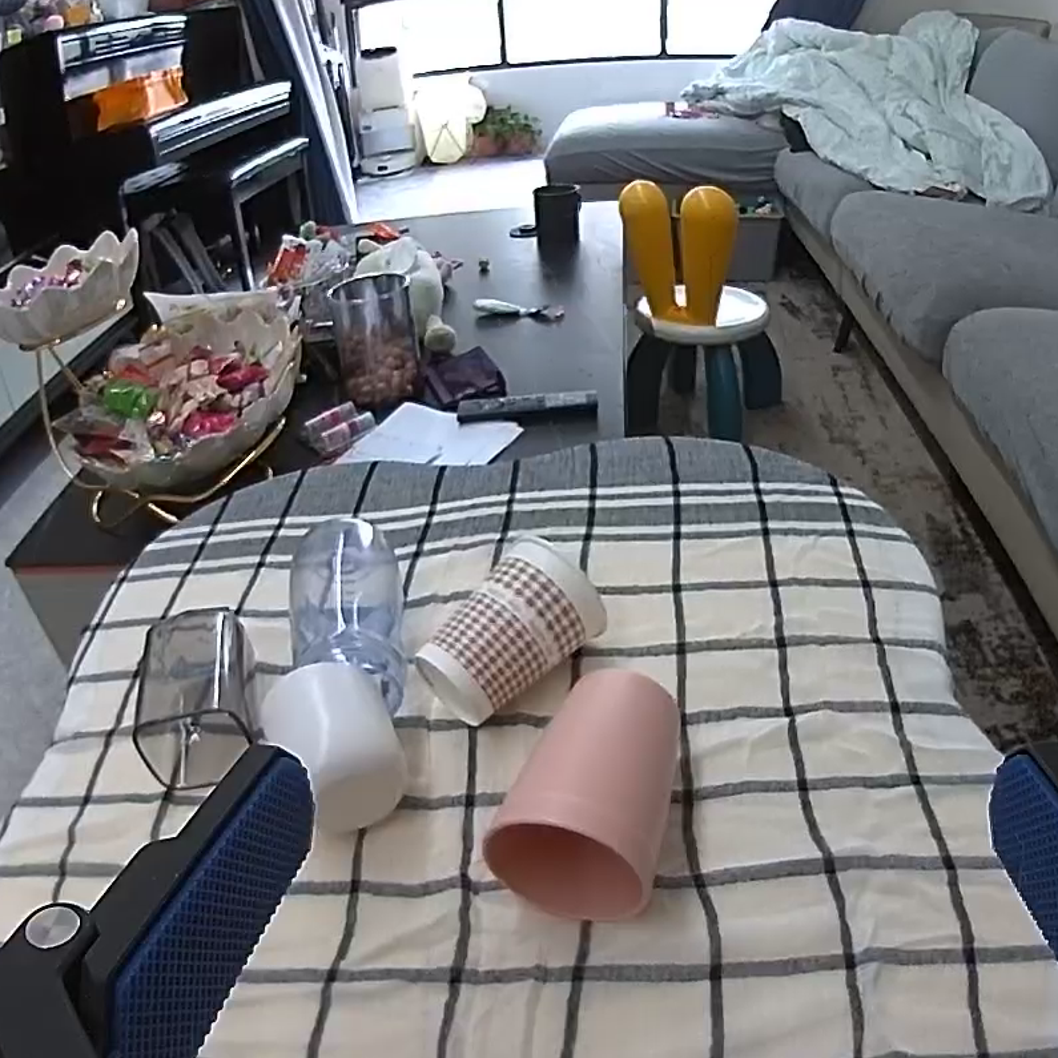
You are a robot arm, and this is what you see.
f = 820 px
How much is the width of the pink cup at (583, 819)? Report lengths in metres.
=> About 0.066 m across.
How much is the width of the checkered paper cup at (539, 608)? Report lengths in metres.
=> About 0.058 m across.
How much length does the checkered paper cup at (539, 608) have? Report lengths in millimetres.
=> Around 101 mm long.
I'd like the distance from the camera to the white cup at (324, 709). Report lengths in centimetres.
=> I'd say 36.8 cm.
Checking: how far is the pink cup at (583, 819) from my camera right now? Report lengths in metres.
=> About 0.309 m.
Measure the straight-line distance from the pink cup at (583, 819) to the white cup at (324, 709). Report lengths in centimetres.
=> Close to 14.6 cm.
